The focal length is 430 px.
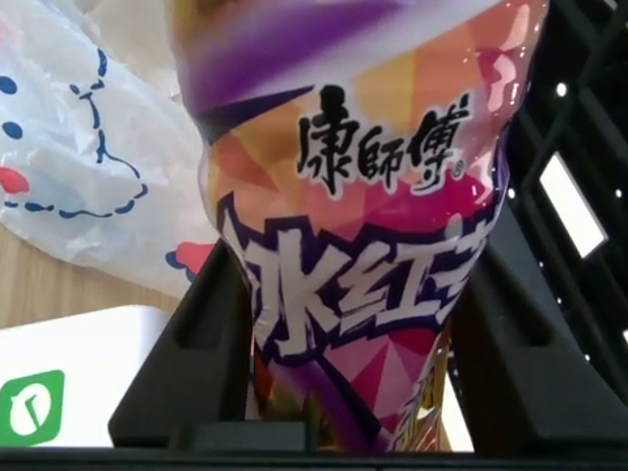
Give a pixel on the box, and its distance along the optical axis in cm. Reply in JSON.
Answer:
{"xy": [43, 391], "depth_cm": 10.8}

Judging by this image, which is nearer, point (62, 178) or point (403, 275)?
point (403, 275)

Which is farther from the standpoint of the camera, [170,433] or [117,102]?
[117,102]

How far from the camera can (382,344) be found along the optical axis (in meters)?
0.08

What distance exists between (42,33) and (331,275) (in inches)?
4.86

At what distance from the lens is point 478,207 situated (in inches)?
2.63

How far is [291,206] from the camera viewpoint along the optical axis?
66mm

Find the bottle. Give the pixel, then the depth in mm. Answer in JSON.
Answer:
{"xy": [356, 196], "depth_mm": 64}

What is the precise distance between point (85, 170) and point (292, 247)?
0.378 ft

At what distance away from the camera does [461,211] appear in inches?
2.60

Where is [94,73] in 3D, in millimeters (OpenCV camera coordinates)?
(-72, -53, 141)

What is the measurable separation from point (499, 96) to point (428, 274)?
2.9 centimetres

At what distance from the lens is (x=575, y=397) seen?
0.225ft

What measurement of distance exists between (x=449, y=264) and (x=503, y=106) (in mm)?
26

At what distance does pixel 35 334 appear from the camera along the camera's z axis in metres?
0.12

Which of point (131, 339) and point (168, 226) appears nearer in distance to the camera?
point (131, 339)

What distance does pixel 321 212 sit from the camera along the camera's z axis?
0.215ft

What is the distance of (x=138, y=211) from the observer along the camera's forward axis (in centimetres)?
16.9

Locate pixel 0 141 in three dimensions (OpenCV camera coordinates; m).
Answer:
(-0.101, -0.030, 0.137)
